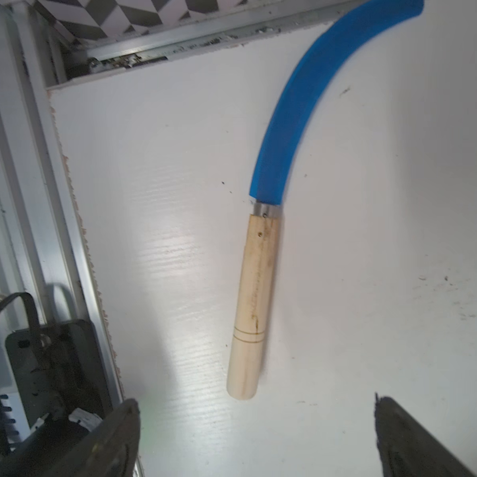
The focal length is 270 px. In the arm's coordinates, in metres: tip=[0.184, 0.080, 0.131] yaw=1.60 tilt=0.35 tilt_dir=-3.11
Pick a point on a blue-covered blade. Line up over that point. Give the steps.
Blue-covered blade: pixel (367, 20)
Where the gripper would land: (242, 310)
Gap right in the image ~ 0.087 m
Gap up in the image ~ 0.188 m
Image right, in the arm's axes = (cos(yaw), sin(yaw)) = (cos(1.60), sin(1.60)) = (-0.029, 1.000)
Image up, in the arm's axes = (-sin(yaw), cos(yaw)) = (-1.000, -0.029)
Move = gap right * image right + gap up * image up = 0.087 * (-0.029, 1.000) + 0.188 * (-1.000, -0.029) = (-0.191, 0.082) m
Goal = tip + move = (0.184, 0.080) + (-0.191, 0.082) = (-0.007, 0.162) m
Length of the move = sqrt((-0.191)**2 + 0.082**2) = 0.208 m
Lined up before moving (within 0.02 m)? 0.208 >= 0.02, so no
